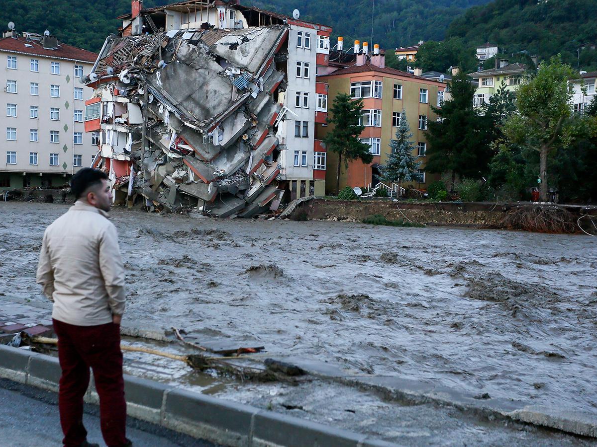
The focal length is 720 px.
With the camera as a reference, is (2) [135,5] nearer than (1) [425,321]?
No

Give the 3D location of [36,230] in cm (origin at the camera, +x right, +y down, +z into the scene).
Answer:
(-1193, 33, 3244)

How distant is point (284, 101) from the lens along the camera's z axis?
57.2m

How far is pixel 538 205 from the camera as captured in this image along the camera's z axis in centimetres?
4282

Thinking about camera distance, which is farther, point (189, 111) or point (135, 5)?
point (135, 5)

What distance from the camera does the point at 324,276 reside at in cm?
1913

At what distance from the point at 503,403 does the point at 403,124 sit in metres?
53.3

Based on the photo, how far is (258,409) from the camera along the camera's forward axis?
6.07 meters

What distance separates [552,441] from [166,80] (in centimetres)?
5209

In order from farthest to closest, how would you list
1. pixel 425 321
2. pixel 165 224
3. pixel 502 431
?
pixel 165 224 → pixel 425 321 → pixel 502 431

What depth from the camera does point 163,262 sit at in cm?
2103

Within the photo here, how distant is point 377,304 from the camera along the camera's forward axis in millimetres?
14844

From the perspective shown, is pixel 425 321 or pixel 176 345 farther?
pixel 425 321

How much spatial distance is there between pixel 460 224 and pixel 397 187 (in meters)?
15.1

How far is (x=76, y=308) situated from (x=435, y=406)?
3.52 metres

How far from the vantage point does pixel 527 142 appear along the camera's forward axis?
5455 cm

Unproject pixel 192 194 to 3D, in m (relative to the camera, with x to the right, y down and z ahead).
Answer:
(-7.94, -2.18, 53.76)

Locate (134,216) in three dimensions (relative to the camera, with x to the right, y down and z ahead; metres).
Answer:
(-11.40, -0.47, 49.83)

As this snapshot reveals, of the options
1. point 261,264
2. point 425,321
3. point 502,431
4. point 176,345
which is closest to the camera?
point 502,431

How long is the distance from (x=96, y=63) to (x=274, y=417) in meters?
61.2

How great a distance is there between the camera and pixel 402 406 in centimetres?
684

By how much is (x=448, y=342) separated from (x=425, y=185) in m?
56.6

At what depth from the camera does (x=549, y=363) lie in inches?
399
